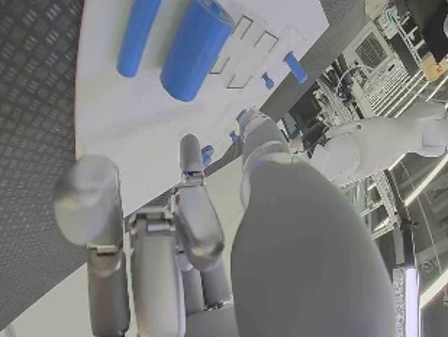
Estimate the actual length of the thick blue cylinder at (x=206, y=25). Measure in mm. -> Roughly 62 millimeters
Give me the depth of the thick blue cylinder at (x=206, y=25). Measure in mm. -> Roughly 102 millimeters
